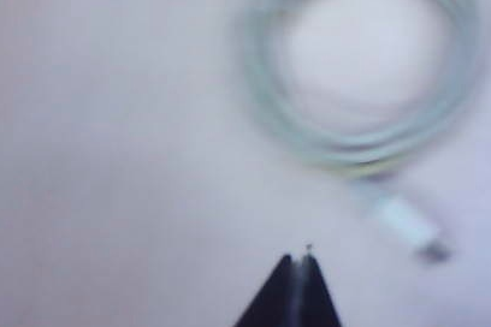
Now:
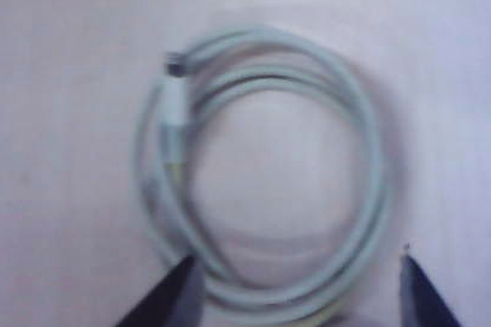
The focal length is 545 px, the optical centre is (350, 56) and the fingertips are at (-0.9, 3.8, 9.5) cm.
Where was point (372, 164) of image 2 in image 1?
[467, 50]
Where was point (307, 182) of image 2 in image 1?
[395, 59]
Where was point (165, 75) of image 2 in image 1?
out of view
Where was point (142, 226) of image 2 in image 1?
[243, 53]
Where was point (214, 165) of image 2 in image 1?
[318, 23]
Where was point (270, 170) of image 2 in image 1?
[364, 41]
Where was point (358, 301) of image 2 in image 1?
[411, 166]
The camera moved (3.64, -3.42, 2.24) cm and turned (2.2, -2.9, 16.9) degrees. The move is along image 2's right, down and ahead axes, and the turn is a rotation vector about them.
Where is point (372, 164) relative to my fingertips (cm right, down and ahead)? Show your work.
Same point in image 1: (467, 50)
Lens distortion: small
Without the rotation = (467, 50) rotated by (-2.2, 2.9, -16.9) degrees = (492, 32)
Disparity in y = 32 − 164 = -132 px
Pixels from centre = 32 − 56 = -24 px
Depth = (focal length × move down − pixels from centre × move ahead) ÷ disparity = (545 × (-3.42) − (-24) × 2.24) ÷ (-132) = (-1863.9 − (-53.76)) ÷ (-132) = -1810.14 ÷ (-132) = 13.7 cm
Right of the camera = (x − centre x) × depth ÷ focal length = (372 − 350) × 13.7 ÷ 545 = 0.6 cm
Down from the camera = (y − centre y) × depth ÷ focal length = (164 − 56) × 13.7 ÷ 545 = 2.7 cm
From the fingertips = (right, down, depth) − fingertips = (0.6, 2.7, 13.7) − (-0.9, 3.8, 9.5) = (1.5, -1.1, 4.2) cm
If I closed now, would that point be between the fingertips? no
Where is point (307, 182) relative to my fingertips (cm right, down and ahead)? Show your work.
Same point in image 1: (395, 59)
Lens distortion: small
Without the rotation = (395, 59) rotated by (-2.2, 2.9, -16.9) degrees = (425, 62)
Disparity in y = 62 − 182 = -120 px
Pixels from centre = 62 − 56 = 6 px
Depth = (focal length × move down − pixels from centre × move ahead) ÷ disparity = (545 × (-3.42) − 6 × 2.24) ÷ (-120) = (-1863.9 − 13.44) ÷ (-120) = -1877.34 ÷ (-120) = 15.6 cm
Right of the camera = (x − centre x) × depth ÷ focal length = (307 − 350) × 15.6 ÷ 545 = -1.2 cm
Down from the camera = (y − centre y) × depth ÷ focal length = (182 − 56) × 15.6 ÷ 545 = 3.6 cm
From the fingertips = (right, down, depth) − fingertips = (-1.2, 3.6, 15.6) − (-0.9, 3.8, 9.5) = (-0.3, -0.2, 6.1) cm
If I closed now, would that point be between the fingertips? no
